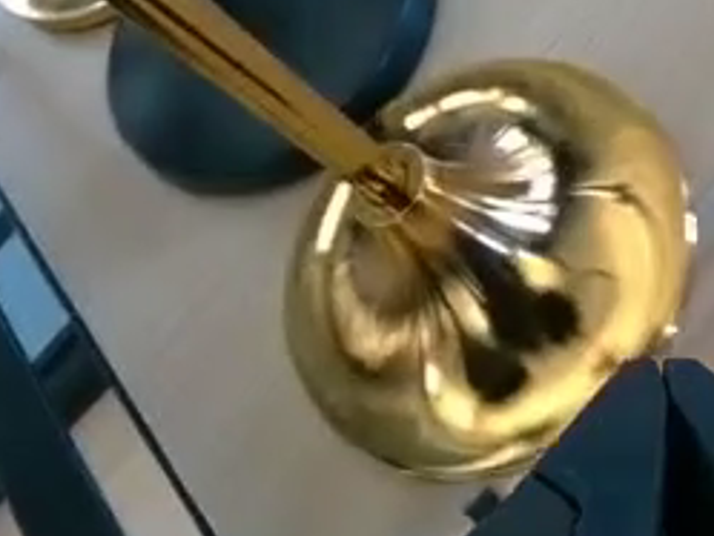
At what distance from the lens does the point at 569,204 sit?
0.428 ft

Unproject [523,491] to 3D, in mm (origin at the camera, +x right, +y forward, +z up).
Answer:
(13, 71, -17)

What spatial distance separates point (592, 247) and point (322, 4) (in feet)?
0.23

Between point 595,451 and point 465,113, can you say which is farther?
point 465,113

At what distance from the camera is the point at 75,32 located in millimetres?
220

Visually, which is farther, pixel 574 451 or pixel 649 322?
pixel 649 322

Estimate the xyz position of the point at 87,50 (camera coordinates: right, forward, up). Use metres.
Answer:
(-0.056, 0.216, 0.047)

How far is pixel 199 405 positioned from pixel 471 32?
0.262 ft

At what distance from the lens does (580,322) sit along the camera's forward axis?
0.413ft

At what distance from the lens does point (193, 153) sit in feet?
0.58

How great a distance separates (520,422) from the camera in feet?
0.42

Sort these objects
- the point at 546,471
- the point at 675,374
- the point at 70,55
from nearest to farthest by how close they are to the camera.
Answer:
the point at 546,471 < the point at 675,374 < the point at 70,55

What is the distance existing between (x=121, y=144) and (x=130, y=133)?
0.44 inches

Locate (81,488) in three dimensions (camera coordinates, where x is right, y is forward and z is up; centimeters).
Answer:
(-3.5, 13.2, -2.9)

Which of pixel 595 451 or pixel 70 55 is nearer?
pixel 595 451

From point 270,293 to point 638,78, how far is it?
72 mm

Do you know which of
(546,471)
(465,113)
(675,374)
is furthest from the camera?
(465,113)

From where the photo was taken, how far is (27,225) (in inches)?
8.13

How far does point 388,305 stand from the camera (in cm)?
13.8

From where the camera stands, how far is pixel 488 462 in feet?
0.43

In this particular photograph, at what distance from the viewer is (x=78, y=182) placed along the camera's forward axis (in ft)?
0.66

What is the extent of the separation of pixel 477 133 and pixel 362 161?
3.0cm

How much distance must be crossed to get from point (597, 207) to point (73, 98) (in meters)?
0.13
